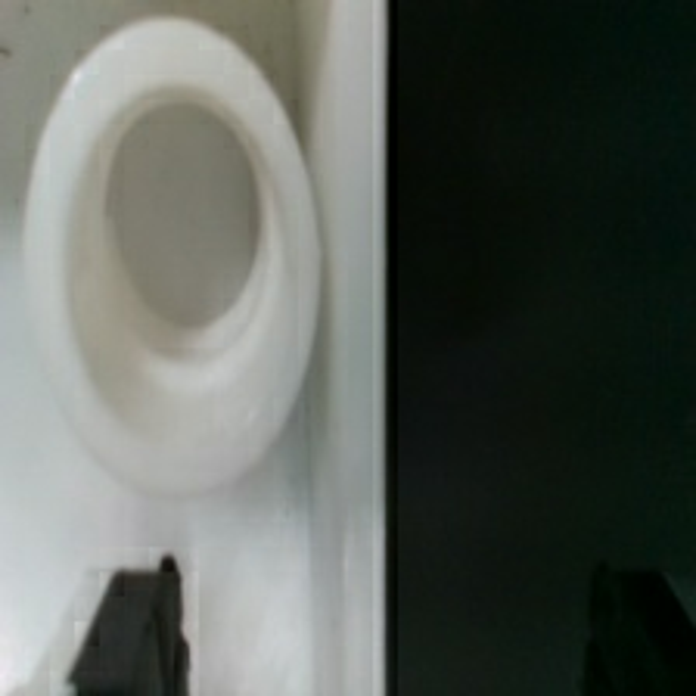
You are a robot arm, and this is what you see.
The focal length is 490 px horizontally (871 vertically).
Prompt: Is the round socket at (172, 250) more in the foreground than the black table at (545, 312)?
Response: Yes

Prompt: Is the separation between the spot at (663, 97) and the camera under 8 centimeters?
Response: No

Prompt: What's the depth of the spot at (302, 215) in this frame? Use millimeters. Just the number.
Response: 64

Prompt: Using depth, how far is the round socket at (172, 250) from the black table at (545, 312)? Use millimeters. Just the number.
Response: 80

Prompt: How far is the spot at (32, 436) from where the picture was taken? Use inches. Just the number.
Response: 3.3

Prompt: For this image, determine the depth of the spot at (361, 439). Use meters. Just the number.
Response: 0.070

